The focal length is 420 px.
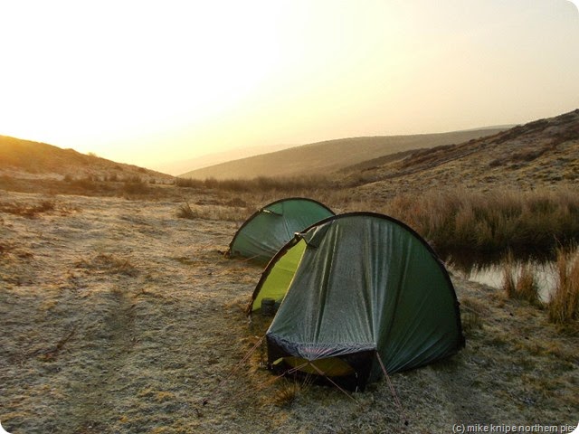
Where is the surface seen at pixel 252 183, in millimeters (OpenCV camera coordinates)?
(-2963, -2670, 33656)

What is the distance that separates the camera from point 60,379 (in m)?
4.71

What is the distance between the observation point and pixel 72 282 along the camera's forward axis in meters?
7.41

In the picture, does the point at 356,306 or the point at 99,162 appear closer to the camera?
the point at 356,306

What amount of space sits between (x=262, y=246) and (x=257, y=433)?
6085 mm

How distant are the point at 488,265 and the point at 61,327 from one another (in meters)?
9.64

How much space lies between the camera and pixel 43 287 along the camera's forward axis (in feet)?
23.1

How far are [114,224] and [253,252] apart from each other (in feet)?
17.7

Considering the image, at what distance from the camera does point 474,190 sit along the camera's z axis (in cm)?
1977

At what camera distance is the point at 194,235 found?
1311 cm

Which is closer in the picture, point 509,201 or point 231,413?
point 231,413

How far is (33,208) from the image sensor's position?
12508 millimetres

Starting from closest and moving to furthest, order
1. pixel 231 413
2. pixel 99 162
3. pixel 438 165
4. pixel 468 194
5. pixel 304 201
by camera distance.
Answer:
pixel 231 413
pixel 304 201
pixel 468 194
pixel 438 165
pixel 99 162

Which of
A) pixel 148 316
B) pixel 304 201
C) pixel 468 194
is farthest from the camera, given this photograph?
pixel 468 194

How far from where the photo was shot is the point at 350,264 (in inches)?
215

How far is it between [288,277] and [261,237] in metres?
3.18

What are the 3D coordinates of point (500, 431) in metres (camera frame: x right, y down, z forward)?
(2.10, 2.13, 4.13)

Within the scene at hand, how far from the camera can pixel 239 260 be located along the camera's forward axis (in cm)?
1005

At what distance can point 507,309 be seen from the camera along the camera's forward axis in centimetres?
723

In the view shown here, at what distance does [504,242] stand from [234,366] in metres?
9.58

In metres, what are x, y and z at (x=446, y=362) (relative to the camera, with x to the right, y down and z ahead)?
(2.04, 1.89, 5.41)

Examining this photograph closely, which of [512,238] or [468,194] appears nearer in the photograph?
[512,238]

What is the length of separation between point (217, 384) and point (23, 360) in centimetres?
240
